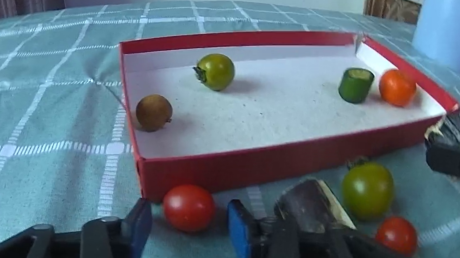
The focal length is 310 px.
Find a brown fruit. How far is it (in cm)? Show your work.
Position in the image: (153, 113)
Edge pixels: (145, 96), (161, 128)
Size in the image = sqrt((161 - 145)^2 + (128 - 96)^2) = 36 px
Actual size ≈ 2.6 cm
Distance = focal length * actual size / size in the image = 310 * 2.6 / 36 = 22.4 cm
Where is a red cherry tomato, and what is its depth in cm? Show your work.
Position in the image: (188, 208)
Edge pixels: (163, 208), (216, 208)
Size in the image = 216 - 163 = 53 px
Actual size ≈ 2.7 cm
Distance = focal length * actual size / size in the image = 310 * 2.7 / 53 = 15.8 cm
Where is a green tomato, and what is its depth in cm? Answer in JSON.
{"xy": [368, 190], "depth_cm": 15.3}
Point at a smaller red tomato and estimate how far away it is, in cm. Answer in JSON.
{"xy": [397, 235], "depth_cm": 12.9}
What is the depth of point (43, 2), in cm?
109.2
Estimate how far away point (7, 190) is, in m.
0.17
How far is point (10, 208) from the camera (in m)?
0.16
